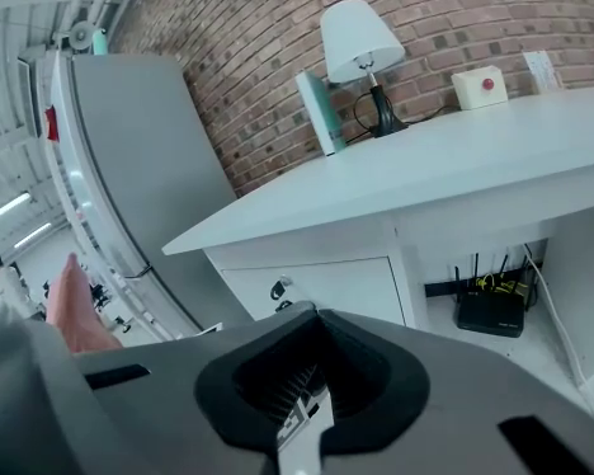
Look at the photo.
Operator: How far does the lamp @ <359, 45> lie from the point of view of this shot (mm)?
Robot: 268
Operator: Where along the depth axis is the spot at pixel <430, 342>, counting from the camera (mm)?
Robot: 62
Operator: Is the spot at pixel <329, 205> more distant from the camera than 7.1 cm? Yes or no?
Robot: yes
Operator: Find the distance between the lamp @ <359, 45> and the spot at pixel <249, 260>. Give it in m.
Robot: 0.47
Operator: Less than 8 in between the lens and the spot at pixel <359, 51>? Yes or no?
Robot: no
